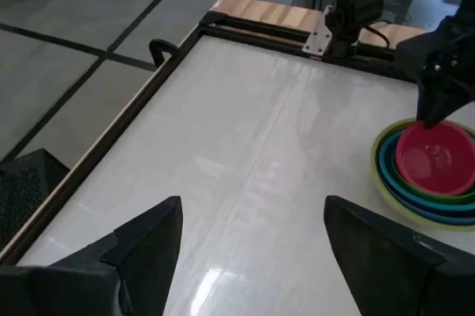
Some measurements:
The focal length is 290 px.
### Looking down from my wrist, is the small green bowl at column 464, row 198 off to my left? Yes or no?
No

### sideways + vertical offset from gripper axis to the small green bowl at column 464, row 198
Right 305 mm, down 121 mm

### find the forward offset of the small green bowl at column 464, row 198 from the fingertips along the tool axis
240 mm

